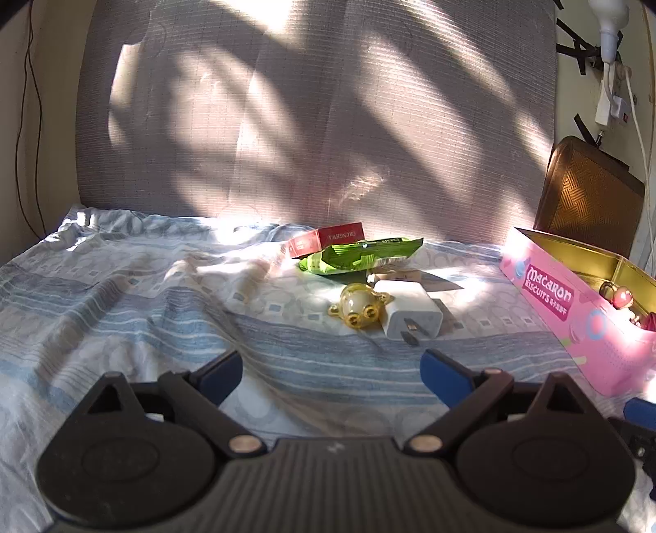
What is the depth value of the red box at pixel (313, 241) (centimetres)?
The red box at pixel (313, 241) sits about 31.9 cm away.
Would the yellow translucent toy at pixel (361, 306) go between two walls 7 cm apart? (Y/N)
Y
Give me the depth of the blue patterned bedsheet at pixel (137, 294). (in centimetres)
It's 25.3 cm away.
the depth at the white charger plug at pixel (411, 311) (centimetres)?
23.9 cm or so.
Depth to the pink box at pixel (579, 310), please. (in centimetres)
I'd estimate 23.7 cm.
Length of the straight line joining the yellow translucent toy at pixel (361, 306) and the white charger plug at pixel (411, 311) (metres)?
Around 0.041 m, point to point.
